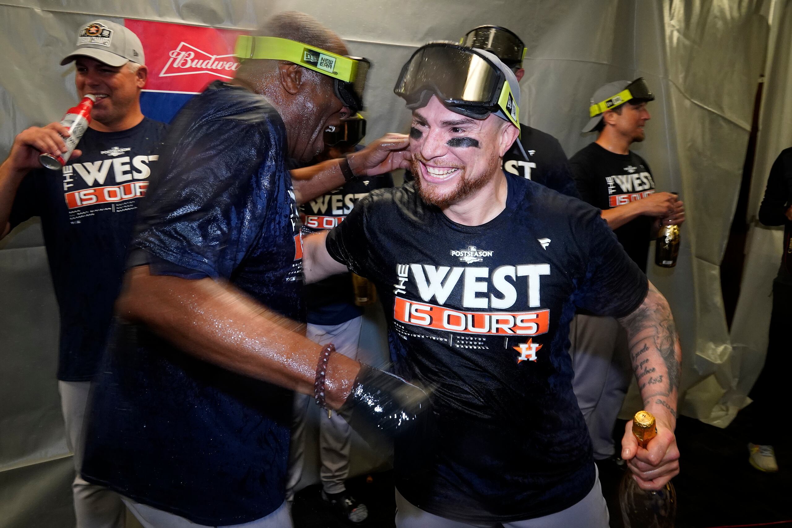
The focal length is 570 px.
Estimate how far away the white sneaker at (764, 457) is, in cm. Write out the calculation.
Edge pixels: (748, 459), (776, 459)
True span across the view ≈ 19.6 cm
Span in the image = 776 - 748 = 28 px
Distance from the camera = focal length × true span / span in the image = 570 × 19.6 / 28 = 399.0 cm
